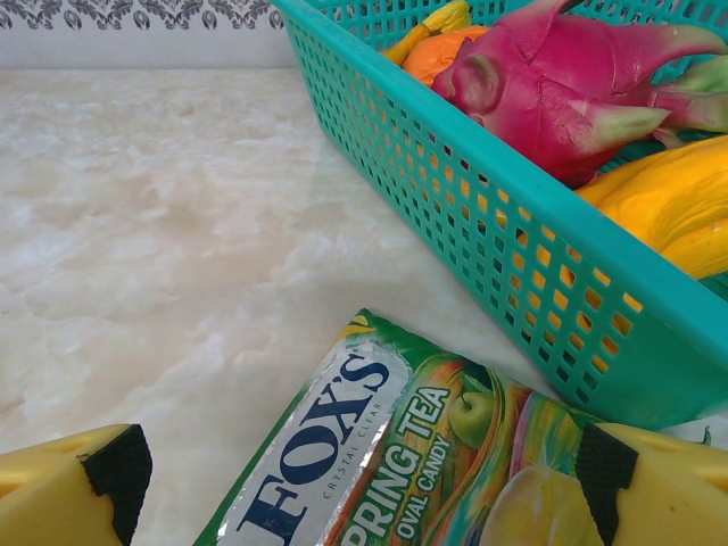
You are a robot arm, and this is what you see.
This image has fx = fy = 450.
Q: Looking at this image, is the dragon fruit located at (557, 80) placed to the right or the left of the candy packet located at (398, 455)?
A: right
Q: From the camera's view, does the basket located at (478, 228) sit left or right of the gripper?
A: right
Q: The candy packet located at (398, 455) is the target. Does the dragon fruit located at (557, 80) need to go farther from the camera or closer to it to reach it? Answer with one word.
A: closer
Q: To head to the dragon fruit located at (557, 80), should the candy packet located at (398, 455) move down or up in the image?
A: up
